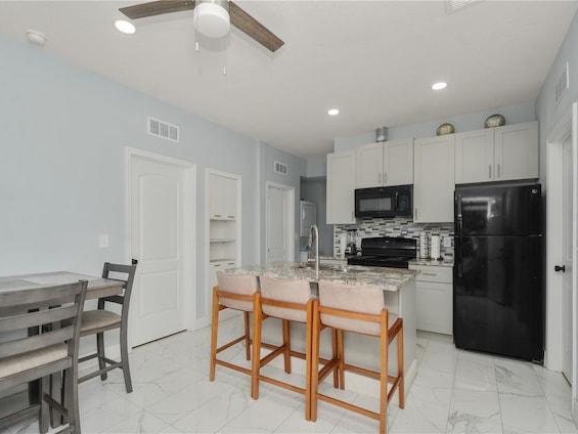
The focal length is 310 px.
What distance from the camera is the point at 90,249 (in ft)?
9.13

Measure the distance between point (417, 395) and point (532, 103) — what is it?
11.1ft

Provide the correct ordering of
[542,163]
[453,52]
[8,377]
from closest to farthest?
[8,377]
[453,52]
[542,163]

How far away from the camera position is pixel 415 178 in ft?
13.4

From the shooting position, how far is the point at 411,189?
13.3 feet

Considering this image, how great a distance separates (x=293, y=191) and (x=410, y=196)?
7.61 feet

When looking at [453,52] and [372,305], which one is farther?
[453,52]

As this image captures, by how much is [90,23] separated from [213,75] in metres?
1.00

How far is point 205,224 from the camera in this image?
396cm

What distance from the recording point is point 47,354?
1684 millimetres

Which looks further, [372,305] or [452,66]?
[452,66]

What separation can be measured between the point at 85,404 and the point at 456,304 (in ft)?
11.0

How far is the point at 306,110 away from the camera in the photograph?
373 cm

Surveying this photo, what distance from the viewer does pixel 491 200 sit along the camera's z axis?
120 inches

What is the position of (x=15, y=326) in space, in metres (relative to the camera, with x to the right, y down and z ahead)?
(-1.34, 0.53, 1.50)

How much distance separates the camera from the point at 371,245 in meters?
4.60

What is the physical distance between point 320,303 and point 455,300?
1951 millimetres

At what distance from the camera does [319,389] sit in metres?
2.41

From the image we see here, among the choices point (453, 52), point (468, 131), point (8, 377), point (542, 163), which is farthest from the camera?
point (468, 131)

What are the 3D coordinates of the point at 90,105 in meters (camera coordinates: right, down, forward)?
(-1.80, -1.01, 2.80)

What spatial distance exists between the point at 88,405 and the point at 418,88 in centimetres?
390

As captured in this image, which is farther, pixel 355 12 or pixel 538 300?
pixel 538 300

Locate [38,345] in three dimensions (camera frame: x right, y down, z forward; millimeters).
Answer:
(-1293, 662, 1582)
